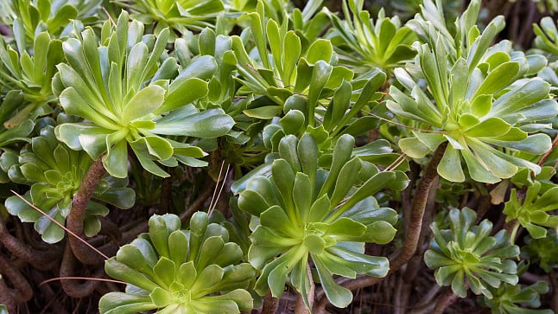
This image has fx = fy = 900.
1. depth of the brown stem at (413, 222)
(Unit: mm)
approximately 888 millimeters
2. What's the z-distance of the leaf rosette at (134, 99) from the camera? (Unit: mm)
approximately 788 millimeters
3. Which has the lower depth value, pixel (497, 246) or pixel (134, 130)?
pixel (134, 130)
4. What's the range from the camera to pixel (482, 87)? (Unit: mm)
approximately 831 millimeters
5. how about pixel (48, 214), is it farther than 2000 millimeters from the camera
no
